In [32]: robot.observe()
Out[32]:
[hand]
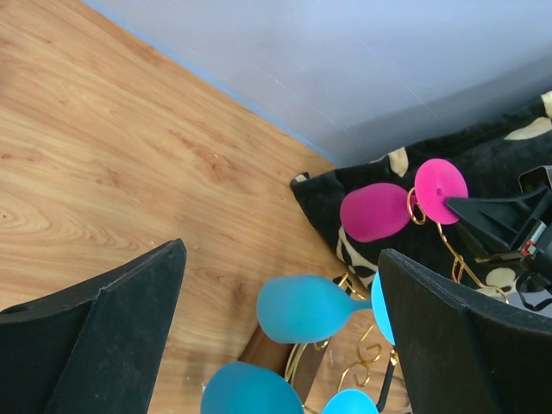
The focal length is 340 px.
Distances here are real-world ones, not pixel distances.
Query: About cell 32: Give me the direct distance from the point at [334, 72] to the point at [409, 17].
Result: Approximately 137 mm.
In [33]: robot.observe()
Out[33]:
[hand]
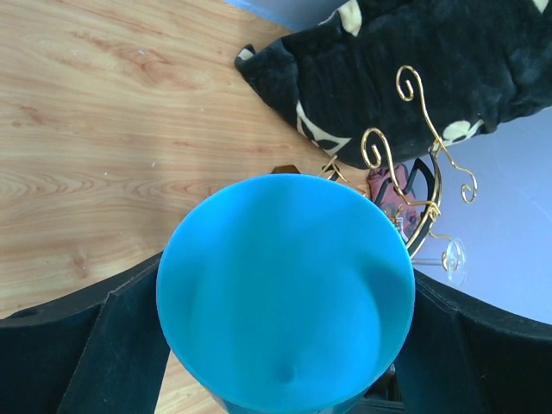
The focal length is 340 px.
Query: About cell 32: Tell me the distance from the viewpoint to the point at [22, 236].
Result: The camera is 362 mm from the point at [22, 236].
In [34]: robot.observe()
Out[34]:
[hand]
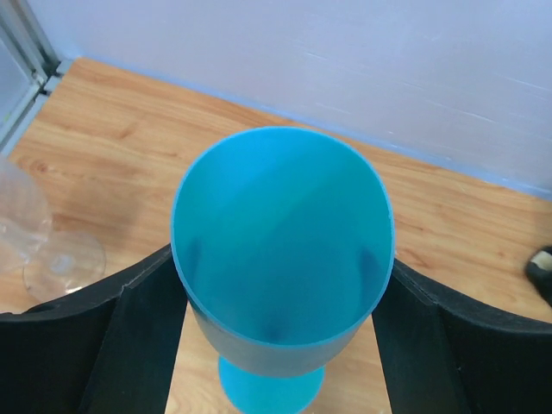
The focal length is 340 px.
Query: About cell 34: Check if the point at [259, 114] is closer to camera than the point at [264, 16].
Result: No
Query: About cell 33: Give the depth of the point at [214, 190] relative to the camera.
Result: Maybe 537 mm.
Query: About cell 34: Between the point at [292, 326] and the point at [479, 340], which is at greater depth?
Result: It would be the point at [292, 326].
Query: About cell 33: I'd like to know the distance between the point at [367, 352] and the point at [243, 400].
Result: It comes to 33 mm.
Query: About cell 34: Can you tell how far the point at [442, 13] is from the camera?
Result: Close to 276 mm.
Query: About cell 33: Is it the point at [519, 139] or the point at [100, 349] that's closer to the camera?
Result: The point at [100, 349] is the nearer one.
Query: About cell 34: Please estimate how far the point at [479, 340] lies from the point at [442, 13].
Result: Approximately 300 mm.
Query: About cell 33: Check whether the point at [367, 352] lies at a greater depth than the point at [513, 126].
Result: No
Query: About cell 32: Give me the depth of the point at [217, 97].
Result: Somewhere near 605 mm.
